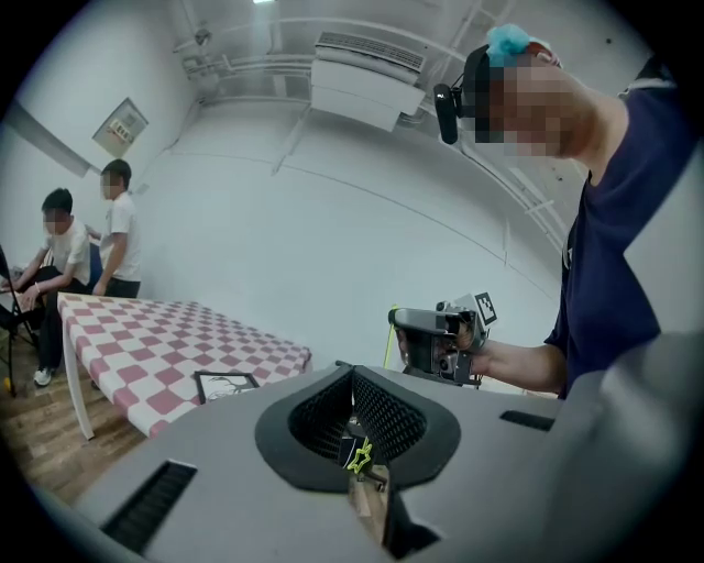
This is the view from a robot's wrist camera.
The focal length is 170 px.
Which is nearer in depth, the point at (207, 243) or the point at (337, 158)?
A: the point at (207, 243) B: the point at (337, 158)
A
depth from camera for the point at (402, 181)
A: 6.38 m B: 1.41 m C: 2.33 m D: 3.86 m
B
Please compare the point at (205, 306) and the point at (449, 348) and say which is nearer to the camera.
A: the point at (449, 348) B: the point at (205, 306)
A
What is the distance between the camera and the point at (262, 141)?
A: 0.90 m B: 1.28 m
B
